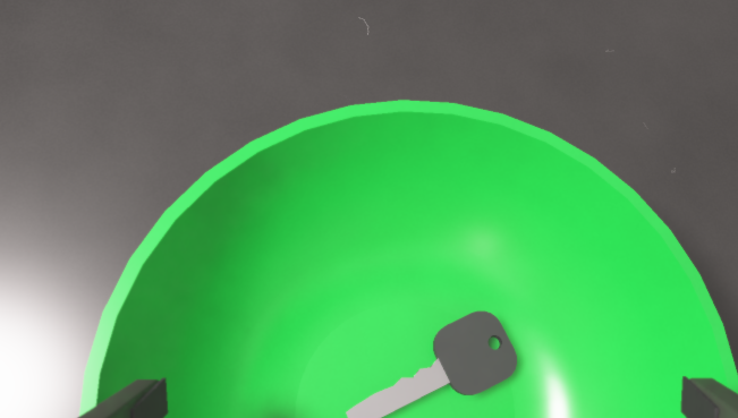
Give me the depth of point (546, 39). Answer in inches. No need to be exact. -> 9 inches
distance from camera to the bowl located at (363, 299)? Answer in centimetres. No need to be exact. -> 20 centimetres
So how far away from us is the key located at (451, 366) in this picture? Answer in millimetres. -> 193 millimetres
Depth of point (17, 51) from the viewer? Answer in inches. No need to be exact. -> 9 inches
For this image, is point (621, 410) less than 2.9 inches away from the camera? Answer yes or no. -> no
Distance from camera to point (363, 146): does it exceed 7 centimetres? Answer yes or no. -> yes
